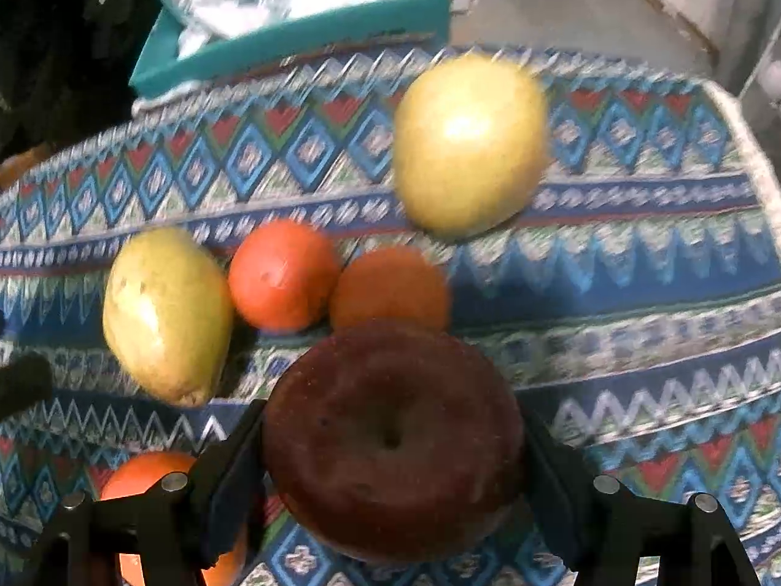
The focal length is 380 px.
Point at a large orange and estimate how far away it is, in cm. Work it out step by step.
Position in the image: (284, 269)
Endpoints: (262, 329), (301, 223)
Size in pixels = √((301 − 262)² + (329 − 223)²) = 113 px
Real size ≈ 4.5 cm
Depth = focal length × real size / size in pixels = 380 × 4.5 / 113 = 15.1 cm
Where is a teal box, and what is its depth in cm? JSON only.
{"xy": [417, 14], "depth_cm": 28.6}
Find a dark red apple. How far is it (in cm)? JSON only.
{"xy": [393, 435], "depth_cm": 8.7}
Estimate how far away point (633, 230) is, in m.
0.164
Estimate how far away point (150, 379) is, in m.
0.125
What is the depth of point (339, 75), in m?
0.191
